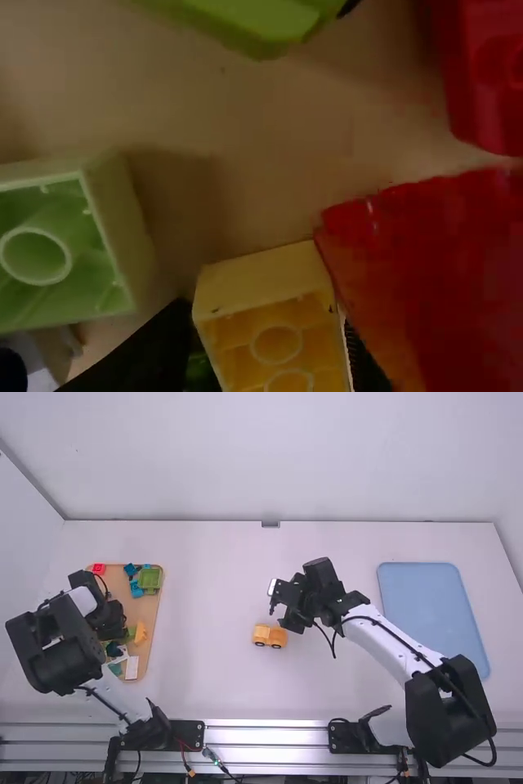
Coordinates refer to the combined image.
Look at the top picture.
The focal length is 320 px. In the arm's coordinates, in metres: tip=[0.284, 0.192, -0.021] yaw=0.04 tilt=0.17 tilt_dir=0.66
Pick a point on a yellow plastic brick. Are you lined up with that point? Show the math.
Yellow plastic brick: at (274, 327)
Going straight down, the gripper lands at: (270, 314)
Error right in the picture: about -0.001 m
Error up in the picture: about 0.007 m (measured parallel to the ground, though from here the point appears below the landing spot)
Picture right, in the arm's axes = (cos(yaw), sin(yaw)) = (cos(0.04), sin(0.04)) = (0.999, 0.040)
Picture up, in the arm's axes = (-sin(yaw), cos(yaw)) = (-0.040, 0.999)
Move = error right * picture right + error up * picture up = -0.001 * (0.999, 0.040) + 0.007 * (-0.040, 0.999) = (-0.001, 0.007) m
Target = tip + move = (0.284, 0.192) + (-0.001, 0.007) = (0.283, 0.199) m
Distance to move = sqrt((-0.001)^2 + 0.007^2) = 0.007 m
Lined up (within 0.02 m)? 0.007 < 0.02, so yes
